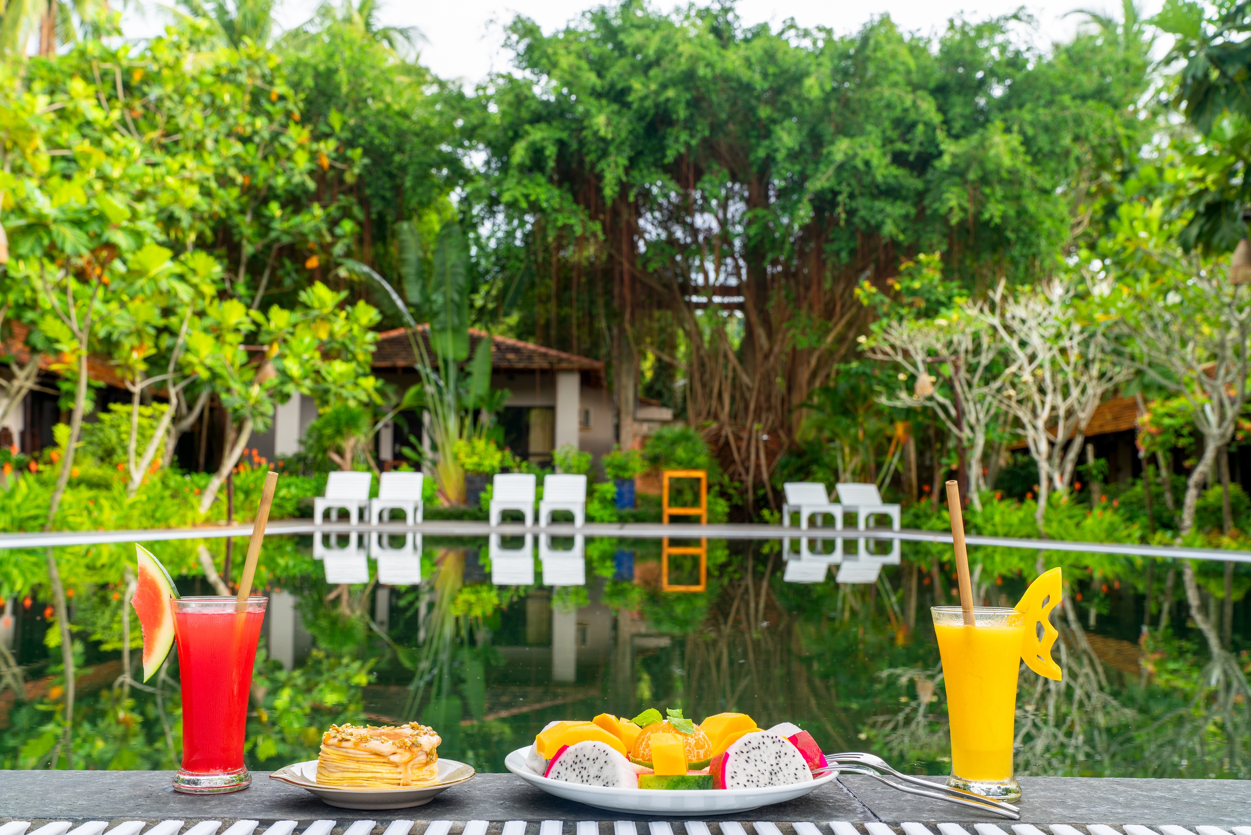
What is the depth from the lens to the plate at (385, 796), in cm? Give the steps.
Opposite edges: (271, 778), (475, 774)
True size across the view ≈ 15.5 cm
Size in the image = √((475 - 271)² + (778 - 774)²) = 204 px
Focal length ≈ 1390 px
Distance = focal length · true size / size in the image = 1390 · 15.5 / 204 = 105.6 cm
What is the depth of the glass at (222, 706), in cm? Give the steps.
Opposite edges: (220, 596), (218, 793)
True size across the view ≈ 15.6 cm
Size in the image = √((220 - 218)² + (793 - 596)²) = 197 px
Distance = focal length · true size / size in the image = 1390 · 15.6 / 197 = 110.1 cm
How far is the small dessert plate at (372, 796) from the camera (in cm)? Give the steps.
Opposite edges: (270, 778), (475, 774)
True size across the view ≈ 15.5 cm
Size in the image = √((475 - 270)² + (778 - 774)²) = 205 px
Distance = focal length · true size / size in the image = 1390 · 15.5 / 205 = 105.1 cm
